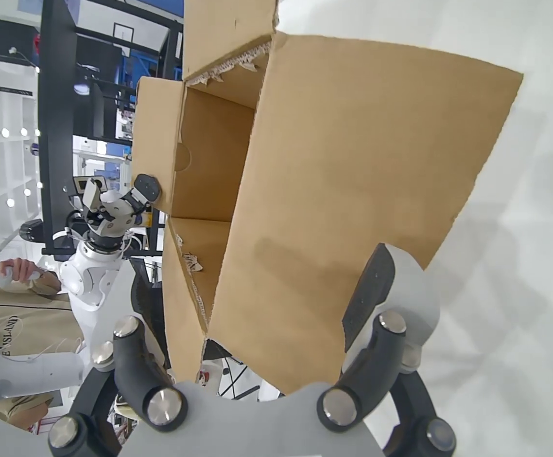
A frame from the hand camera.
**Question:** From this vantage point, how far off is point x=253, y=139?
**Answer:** 151 millimetres

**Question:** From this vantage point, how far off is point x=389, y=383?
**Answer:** 62 millimetres

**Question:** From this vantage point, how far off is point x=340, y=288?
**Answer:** 144 millimetres

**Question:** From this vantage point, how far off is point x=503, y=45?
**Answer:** 159 millimetres

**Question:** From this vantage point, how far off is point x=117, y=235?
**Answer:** 424 millimetres

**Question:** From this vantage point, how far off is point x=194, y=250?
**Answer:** 336 millimetres

